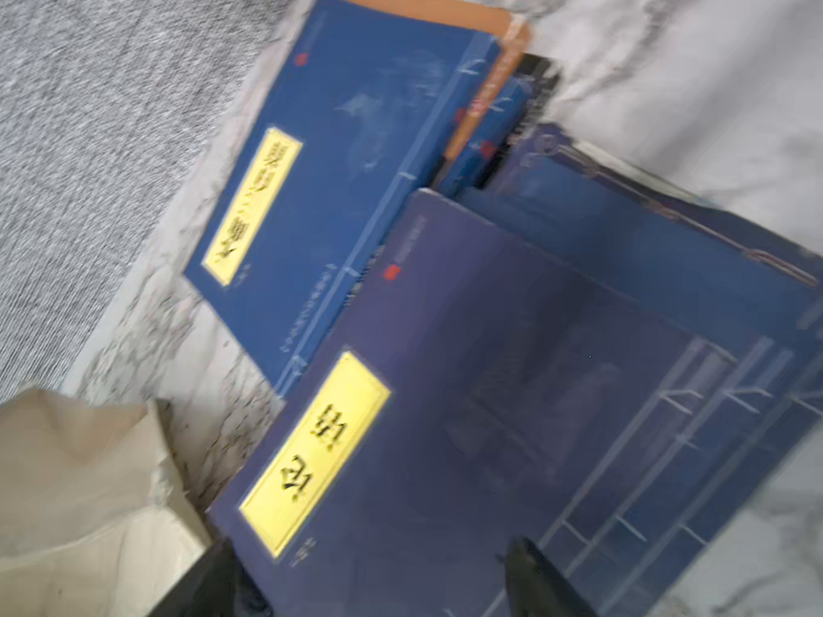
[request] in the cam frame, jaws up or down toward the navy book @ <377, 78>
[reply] Up
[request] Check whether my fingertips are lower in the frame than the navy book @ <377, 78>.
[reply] Yes
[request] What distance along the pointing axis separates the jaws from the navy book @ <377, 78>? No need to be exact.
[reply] Approx. 19 centimeters
